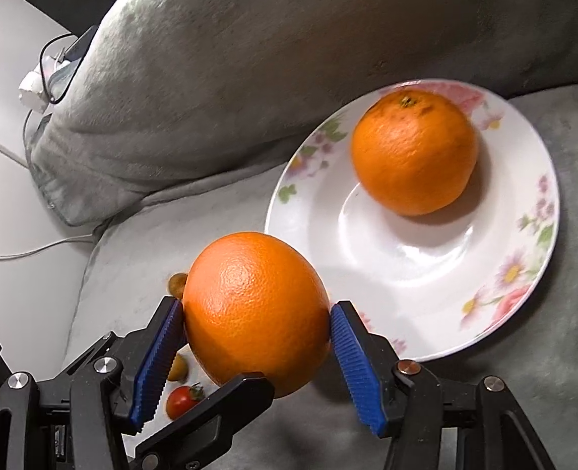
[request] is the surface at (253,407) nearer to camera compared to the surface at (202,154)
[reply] Yes
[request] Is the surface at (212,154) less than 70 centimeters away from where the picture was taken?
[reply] Yes
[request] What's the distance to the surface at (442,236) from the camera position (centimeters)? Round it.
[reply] 16 centimeters
